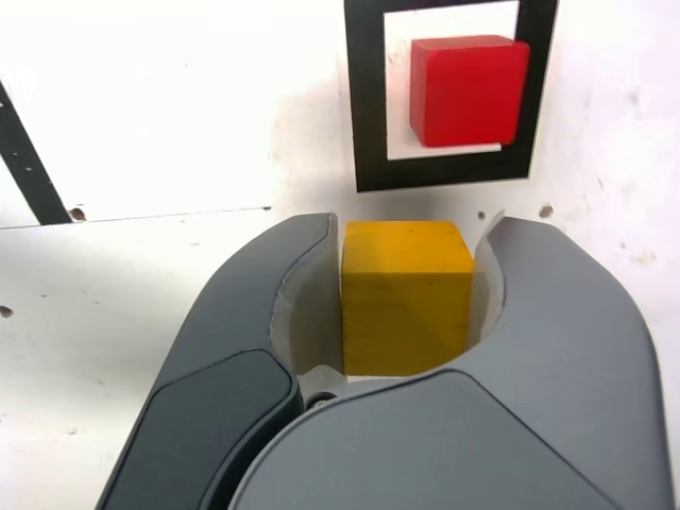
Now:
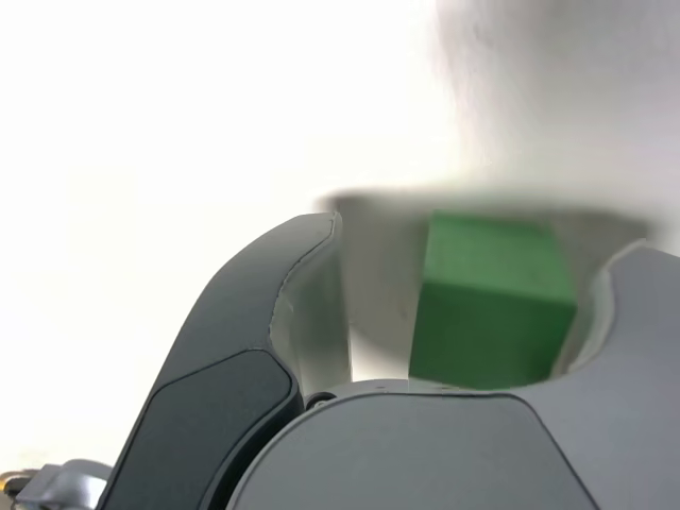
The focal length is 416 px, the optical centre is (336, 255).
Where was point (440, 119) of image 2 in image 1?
out of view
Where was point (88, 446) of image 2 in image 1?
out of view
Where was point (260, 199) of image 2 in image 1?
out of view
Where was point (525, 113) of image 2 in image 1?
out of view
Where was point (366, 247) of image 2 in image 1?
out of view
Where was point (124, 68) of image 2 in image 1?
out of view
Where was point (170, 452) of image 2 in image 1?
on the gripper
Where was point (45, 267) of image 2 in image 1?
out of view
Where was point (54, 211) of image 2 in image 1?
out of view
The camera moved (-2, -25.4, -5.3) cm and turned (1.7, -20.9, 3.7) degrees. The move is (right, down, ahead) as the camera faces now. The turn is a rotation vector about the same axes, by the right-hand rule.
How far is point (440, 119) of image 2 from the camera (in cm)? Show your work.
Match in image 1: out of view, so can't triangulate
Depth by eye ≈ 12.7 cm
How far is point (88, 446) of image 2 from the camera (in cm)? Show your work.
Match in image 1: out of view, so can't triangulate
Depth by eye ≈ 32.0 cm
